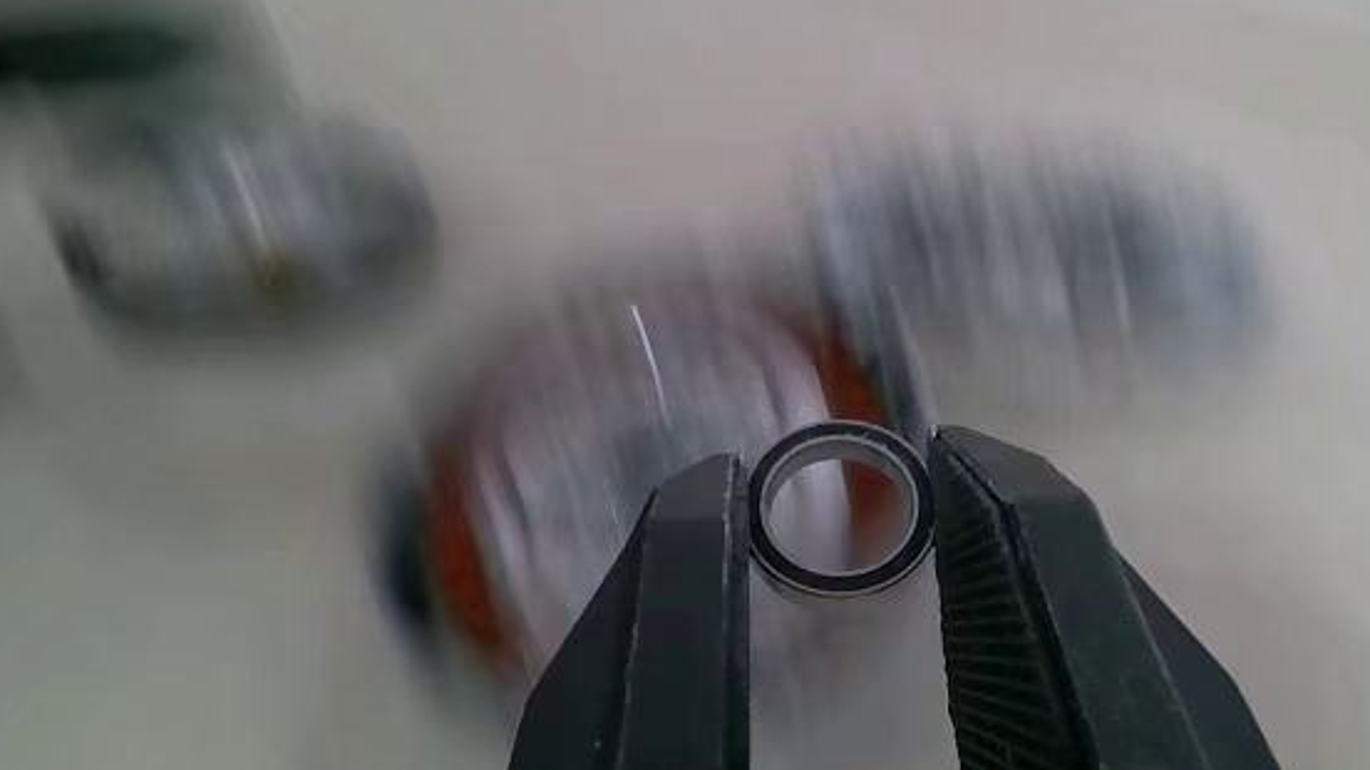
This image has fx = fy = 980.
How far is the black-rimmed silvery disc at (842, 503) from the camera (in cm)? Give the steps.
True span ≈ 1.8 cm
Edges: (842, 421), (842, 597)
Apparent span = 597 - 421 = 176 px
Depth = focal length · true span / apparent span = 980 · 1.8 / 176 = 10.0 cm
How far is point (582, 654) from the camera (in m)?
0.068
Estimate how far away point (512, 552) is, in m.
0.135
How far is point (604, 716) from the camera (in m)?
0.064
